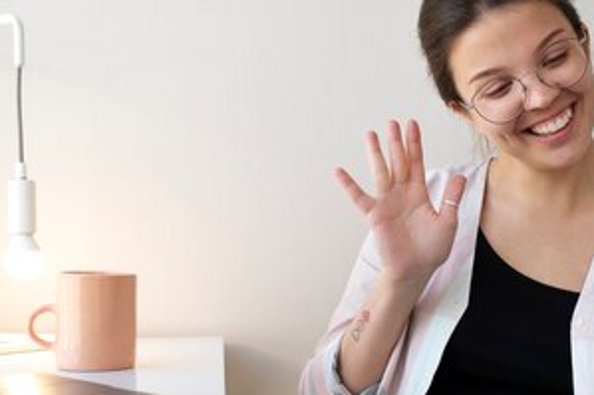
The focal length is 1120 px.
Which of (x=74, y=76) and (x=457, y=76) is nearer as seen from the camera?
(x=457, y=76)

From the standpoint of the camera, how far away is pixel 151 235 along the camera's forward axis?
71.0 inches

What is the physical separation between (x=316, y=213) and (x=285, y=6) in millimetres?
338

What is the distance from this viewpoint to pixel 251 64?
181 centimetres

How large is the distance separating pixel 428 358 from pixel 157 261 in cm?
57

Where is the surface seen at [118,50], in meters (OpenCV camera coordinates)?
(-0.28, -0.23, 1.81)

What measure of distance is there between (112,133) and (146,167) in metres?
0.08

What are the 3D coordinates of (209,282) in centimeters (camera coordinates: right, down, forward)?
(-14, 14, 180)

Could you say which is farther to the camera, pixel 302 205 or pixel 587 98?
pixel 302 205

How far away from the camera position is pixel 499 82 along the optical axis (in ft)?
4.77

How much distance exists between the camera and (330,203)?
5.95ft

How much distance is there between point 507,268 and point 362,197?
0.23 metres

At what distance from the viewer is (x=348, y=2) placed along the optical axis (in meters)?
1.82

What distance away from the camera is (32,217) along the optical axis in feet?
5.23

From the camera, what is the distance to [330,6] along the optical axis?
71.4 inches

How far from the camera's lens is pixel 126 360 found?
145cm

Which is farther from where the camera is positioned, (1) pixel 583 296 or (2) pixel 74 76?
(2) pixel 74 76

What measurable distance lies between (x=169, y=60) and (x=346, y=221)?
1.26 feet

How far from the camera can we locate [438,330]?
1410 mm

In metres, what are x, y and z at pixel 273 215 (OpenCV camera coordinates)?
(-0.04, 0.03, 1.81)

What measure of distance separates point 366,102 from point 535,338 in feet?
1.85
